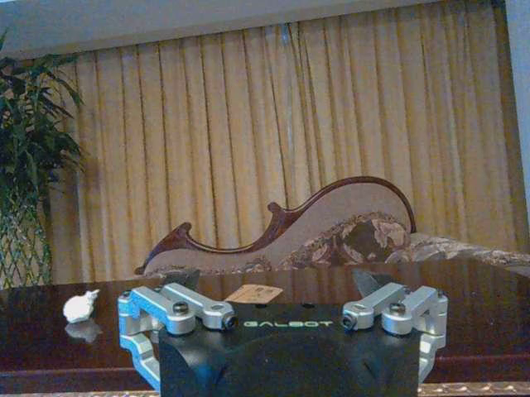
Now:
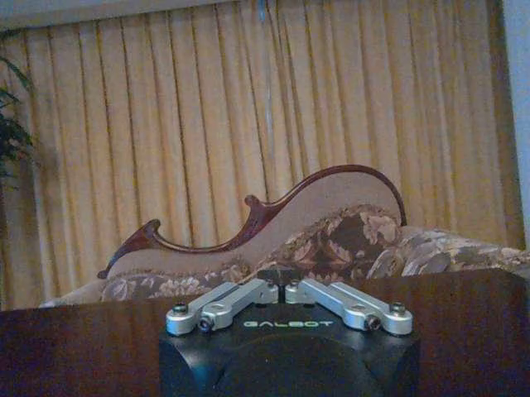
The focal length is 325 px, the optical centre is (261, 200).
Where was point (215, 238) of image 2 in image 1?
[240, 240]
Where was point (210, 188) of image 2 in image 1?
[235, 195]
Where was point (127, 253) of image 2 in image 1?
[162, 252]
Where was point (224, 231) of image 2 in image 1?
[248, 234]
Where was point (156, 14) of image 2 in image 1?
[189, 39]
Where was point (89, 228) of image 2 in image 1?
[125, 230]
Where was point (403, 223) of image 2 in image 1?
[413, 230]
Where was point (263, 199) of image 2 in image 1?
[284, 206]
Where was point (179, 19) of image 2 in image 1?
[210, 43]
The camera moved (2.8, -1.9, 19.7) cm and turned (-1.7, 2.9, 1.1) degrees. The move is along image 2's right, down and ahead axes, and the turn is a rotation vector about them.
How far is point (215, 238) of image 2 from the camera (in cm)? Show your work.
In image 1: (240, 240)
Lens distortion: small
Corrected for the turn = (240, 240) rotated by (1.7, -2.9, -1.1) degrees = (224, 231)
Disparity in x = 224 − 215 = 9 px, too small to triangulate
Depth by eye ≈ 232.6 cm
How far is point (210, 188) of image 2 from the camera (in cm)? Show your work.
In image 1: (235, 195)
Lens distortion: small
Corrected for the turn = (235, 195) rotated by (1.7, -2.9, -1.1) degrees = (218, 186)
Disparity in x = 218 − 210 = 8 px, too small to triangulate
Depth by eye ≈ 231.3 cm
